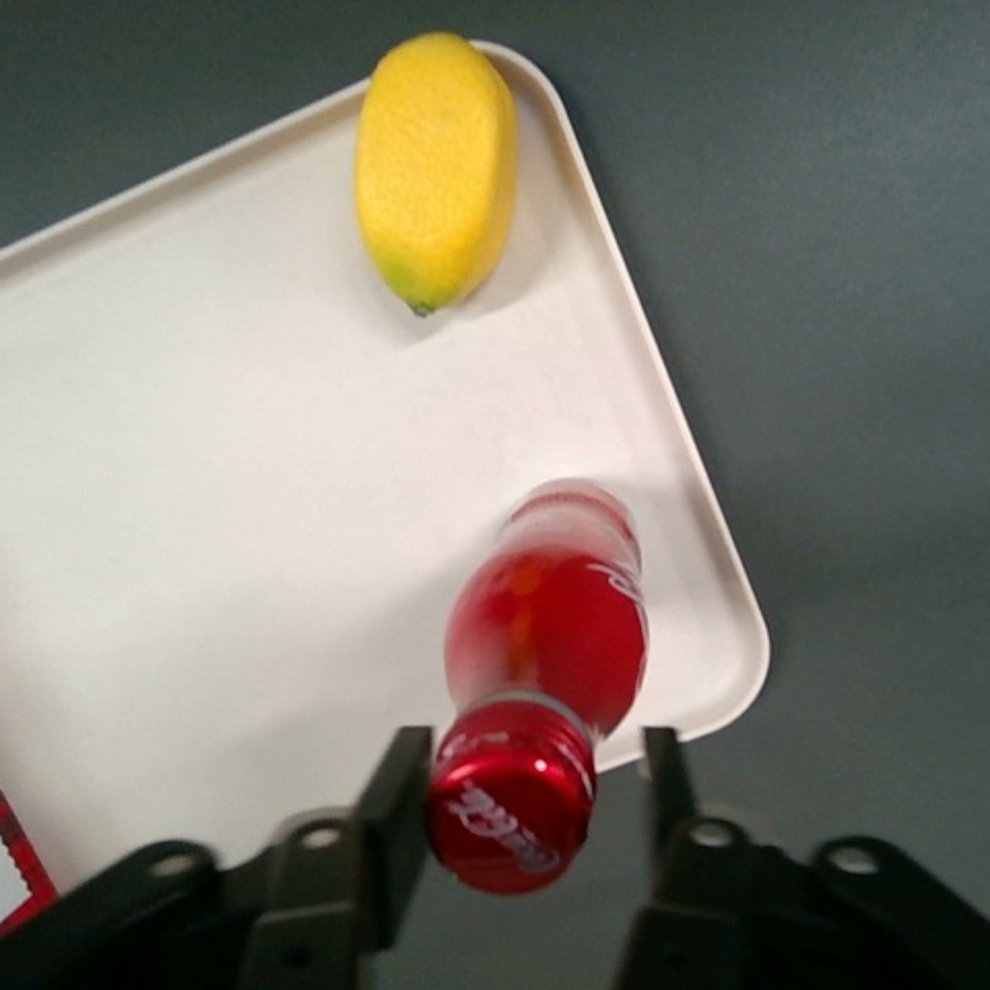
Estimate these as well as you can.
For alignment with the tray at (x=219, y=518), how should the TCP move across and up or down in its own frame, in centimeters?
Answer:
The alignment correction needed for the tray at (x=219, y=518) in the gripper frame is 13.0 centimeters to the left and 2.5 centimeters up.
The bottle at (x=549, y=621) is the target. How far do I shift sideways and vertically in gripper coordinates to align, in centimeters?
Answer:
Move the gripper 0.4 centimeters to the right and 2.3 centimeters up.
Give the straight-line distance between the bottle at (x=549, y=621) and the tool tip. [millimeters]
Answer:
My estimate: 33 millimeters.
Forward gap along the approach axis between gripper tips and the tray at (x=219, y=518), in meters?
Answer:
I'd say 0.157 meters.
